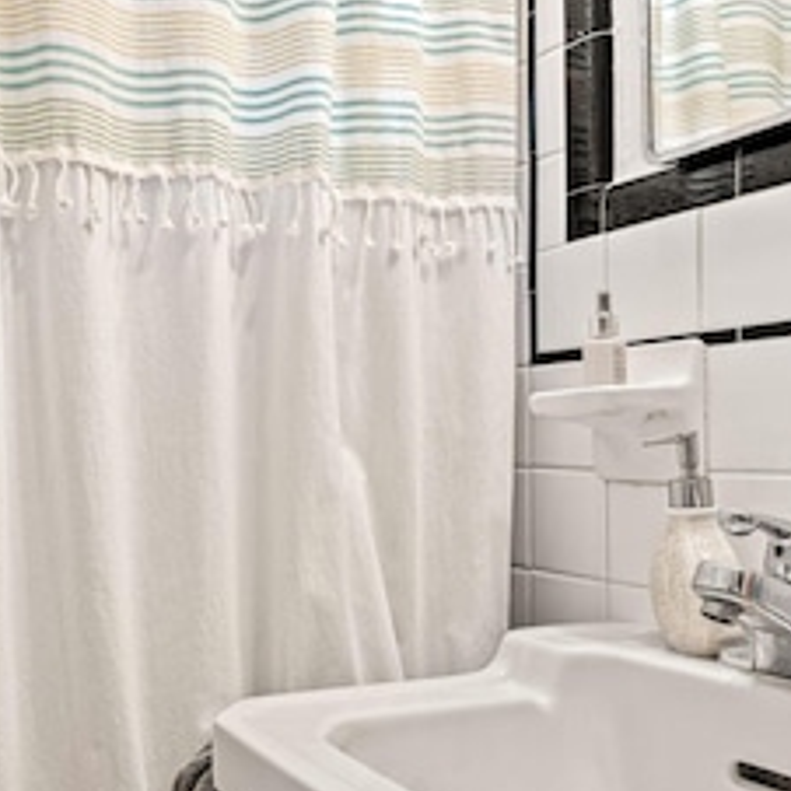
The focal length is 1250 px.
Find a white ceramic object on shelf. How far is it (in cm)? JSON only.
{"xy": [635, 407], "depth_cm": 93.8}
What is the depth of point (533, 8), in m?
1.148
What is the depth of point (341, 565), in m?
1.016
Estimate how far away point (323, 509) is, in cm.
101.2
